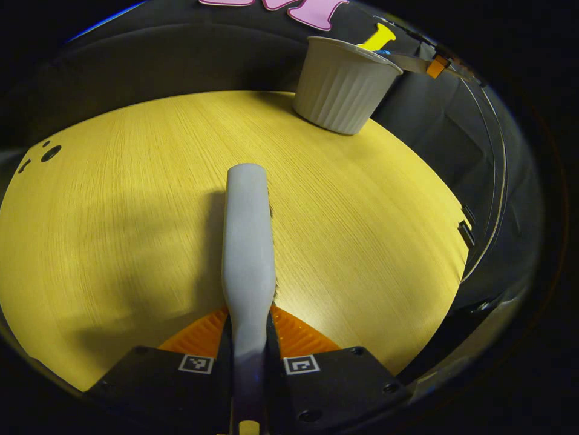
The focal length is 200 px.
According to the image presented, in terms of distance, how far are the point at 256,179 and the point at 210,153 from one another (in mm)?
120

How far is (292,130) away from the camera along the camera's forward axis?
314 mm

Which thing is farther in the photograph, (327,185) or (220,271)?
(327,185)

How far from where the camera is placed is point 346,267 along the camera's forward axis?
7.65 inches

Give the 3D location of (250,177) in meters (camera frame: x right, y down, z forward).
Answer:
(-0.030, -0.037, 0.149)

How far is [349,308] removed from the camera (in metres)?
0.168

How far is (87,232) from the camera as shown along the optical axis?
11.5 centimetres

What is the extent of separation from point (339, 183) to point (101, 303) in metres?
0.321

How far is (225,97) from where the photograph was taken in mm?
345

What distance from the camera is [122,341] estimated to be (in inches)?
3.18

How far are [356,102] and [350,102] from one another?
0.044 ft

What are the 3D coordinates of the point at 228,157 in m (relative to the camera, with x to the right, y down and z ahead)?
(-0.075, -0.089, 0.228)

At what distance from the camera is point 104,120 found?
0.206 m

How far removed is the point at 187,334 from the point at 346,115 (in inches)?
16.57

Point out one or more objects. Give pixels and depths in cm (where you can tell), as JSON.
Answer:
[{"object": "garbage bin", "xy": [345, 84]}, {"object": "small broom", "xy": [247, 242], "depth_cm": 11.8}, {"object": "bare yellow table", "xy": [106, 211], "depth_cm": 13.5}]

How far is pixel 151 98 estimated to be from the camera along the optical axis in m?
0.268

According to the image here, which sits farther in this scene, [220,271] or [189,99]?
[189,99]
